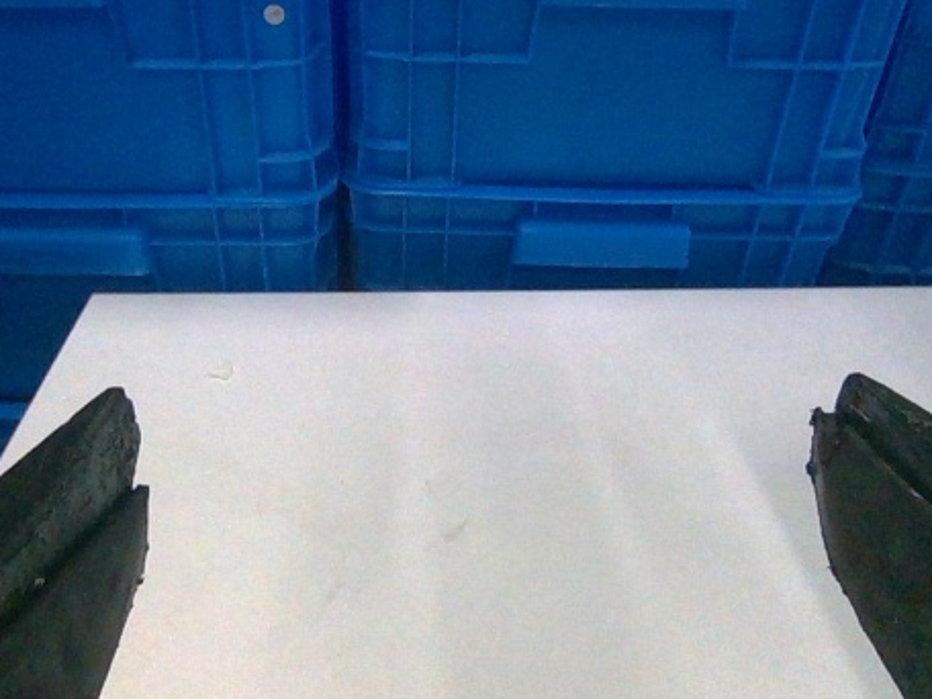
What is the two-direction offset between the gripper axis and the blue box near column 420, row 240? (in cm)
It's 0.4 centimetres left and 19.7 centimetres down in the gripper's frame.
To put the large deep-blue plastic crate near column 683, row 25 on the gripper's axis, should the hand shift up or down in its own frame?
Shift down.
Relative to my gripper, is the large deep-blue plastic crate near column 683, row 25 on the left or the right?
Right, as far as I can tell.
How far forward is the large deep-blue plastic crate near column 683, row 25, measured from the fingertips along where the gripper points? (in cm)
36.7 centimetres forward.
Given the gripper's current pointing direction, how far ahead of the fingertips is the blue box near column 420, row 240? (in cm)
36.8 centimetres in the pointing direction.
